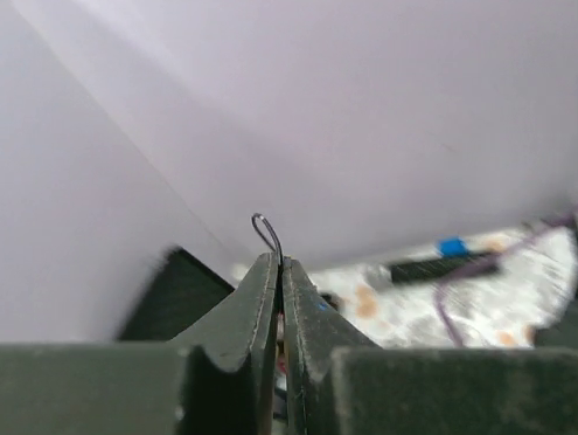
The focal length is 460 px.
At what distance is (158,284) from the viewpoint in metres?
0.850

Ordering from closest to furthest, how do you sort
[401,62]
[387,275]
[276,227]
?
[401,62] < [387,275] < [276,227]

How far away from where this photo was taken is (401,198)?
848mm

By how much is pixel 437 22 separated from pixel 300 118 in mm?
265

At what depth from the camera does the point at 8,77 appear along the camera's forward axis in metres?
0.740

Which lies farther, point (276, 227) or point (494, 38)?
point (276, 227)

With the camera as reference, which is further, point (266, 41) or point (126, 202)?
point (126, 202)

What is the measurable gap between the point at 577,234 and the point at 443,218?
21.7 centimetres

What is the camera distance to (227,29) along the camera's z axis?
69.1cm

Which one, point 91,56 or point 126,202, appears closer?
point 91,56

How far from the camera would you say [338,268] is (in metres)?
0.955

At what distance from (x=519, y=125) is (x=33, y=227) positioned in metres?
0.773

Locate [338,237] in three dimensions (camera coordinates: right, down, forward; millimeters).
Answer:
(103, 43, 970)

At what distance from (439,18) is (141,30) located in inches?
18.10

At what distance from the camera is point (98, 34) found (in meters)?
0.763

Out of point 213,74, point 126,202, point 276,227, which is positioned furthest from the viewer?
point 276,227

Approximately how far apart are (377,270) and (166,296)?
1.295 feet

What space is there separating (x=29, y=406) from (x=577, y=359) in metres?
0.039

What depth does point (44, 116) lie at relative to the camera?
0.782 m

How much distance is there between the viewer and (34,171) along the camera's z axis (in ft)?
2.443

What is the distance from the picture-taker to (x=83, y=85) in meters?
0.862

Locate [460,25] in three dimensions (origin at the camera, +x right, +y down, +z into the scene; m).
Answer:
(0.228, -0.255, 0.604)

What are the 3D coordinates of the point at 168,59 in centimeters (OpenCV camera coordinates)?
(-20.1, -26.5, 76.1)
